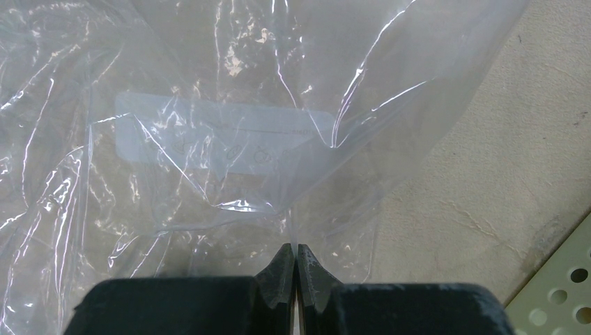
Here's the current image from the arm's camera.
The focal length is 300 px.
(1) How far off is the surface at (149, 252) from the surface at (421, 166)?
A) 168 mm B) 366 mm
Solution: A
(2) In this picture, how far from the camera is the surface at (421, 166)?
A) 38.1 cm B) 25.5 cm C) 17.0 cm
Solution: C
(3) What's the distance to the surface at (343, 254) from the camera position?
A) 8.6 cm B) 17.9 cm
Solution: B
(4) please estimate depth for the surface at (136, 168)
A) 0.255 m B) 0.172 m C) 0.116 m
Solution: B
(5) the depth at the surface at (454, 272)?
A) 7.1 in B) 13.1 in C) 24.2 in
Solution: A
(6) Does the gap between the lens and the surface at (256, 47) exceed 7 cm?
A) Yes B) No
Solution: A
